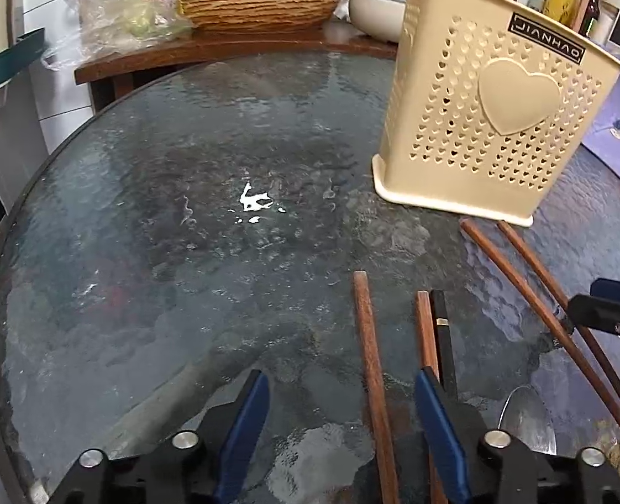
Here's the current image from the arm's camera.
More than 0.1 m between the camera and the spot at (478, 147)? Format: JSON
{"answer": true}

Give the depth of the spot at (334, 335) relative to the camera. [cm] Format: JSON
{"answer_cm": 15.9}

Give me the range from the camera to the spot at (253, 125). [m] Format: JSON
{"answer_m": 0.306}

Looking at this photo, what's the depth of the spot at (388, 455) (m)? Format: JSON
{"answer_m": 0.118}

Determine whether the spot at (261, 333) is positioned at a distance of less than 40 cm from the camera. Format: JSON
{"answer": true}

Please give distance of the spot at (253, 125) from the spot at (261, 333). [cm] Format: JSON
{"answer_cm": 22.0}

